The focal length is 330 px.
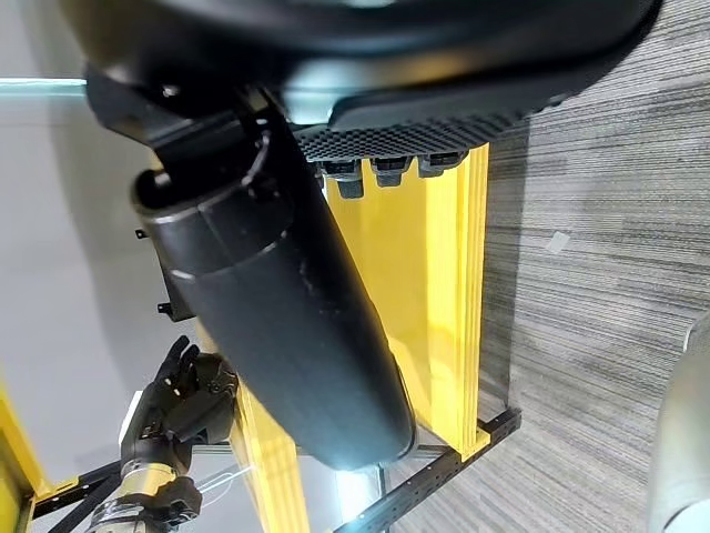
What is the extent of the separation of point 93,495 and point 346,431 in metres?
0.836

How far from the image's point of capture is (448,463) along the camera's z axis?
2.141 ft

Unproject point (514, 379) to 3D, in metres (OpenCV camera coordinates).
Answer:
(0.354, 0.226, 0.736)

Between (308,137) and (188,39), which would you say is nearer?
(188,39)

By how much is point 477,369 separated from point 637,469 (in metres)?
0.304

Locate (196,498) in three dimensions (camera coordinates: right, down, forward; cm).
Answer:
(-14.9, 21.1, 31.9)

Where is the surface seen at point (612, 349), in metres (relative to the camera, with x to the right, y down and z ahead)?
(0.431, 0.121, 0.556)

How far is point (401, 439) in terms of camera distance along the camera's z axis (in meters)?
0.094

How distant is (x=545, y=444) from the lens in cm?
71.1

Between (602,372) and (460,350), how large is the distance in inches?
9.53

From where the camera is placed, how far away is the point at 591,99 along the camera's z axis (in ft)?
1.631

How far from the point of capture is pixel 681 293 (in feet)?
1.524

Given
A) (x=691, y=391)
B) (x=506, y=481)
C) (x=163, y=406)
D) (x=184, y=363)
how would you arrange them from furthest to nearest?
1. (x=506, y=481)
2. (x=184, y=363)
3. (x=163, y=406)
4. (x=691, y=391)

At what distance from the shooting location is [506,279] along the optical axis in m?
0.693

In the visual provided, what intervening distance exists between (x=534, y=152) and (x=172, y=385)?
66.3 centimetres

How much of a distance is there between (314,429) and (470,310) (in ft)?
1.777

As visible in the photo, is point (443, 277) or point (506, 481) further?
point (506, 481)

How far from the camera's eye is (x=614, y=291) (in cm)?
53.4

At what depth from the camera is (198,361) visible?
1.496ft

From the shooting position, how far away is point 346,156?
0.295ft

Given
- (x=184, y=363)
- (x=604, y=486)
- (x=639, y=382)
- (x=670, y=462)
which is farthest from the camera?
(x=604, y=486)

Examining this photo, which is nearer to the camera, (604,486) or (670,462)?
(670,462)

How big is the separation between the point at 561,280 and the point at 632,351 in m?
0.150
